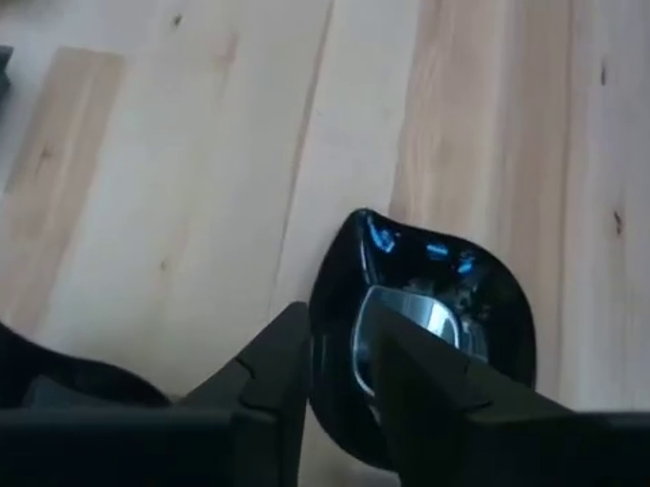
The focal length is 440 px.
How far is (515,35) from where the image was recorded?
228mm

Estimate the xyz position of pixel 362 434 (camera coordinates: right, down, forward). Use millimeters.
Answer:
(13, 68, 157)

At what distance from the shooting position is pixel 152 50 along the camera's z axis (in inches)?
8.49

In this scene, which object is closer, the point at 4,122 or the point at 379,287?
the point at 379,287

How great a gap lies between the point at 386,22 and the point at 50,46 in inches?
6.77

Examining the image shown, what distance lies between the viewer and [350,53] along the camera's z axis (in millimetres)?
221

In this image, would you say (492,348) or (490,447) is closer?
(490,447)

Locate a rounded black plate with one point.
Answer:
[462, 314]

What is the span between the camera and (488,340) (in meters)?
0.166

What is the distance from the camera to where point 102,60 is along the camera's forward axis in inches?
8.38

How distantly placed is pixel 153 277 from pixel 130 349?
0.031 metres

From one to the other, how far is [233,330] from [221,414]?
15.3 centimetres

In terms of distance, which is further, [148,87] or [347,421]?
[148,87]

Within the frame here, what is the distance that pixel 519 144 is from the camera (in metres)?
0.213

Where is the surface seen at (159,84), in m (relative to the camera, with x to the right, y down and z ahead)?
(-0.082, -0.078, 0.211)

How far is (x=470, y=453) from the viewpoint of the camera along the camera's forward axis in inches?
2.29

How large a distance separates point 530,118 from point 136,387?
0.210 metres

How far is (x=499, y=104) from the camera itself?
21.8cm
